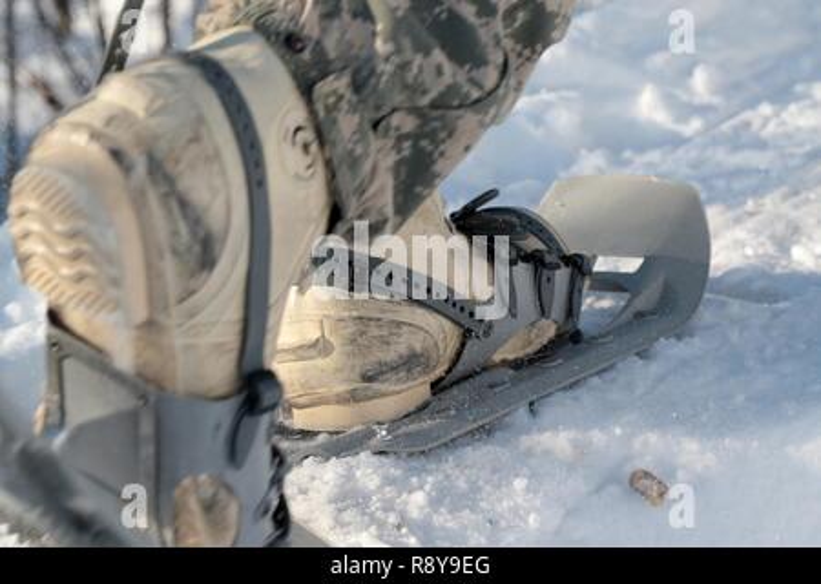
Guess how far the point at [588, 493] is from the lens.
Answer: 4.6 ft
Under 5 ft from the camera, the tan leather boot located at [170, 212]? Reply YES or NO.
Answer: YES
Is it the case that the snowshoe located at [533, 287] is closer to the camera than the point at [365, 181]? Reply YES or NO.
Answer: NO
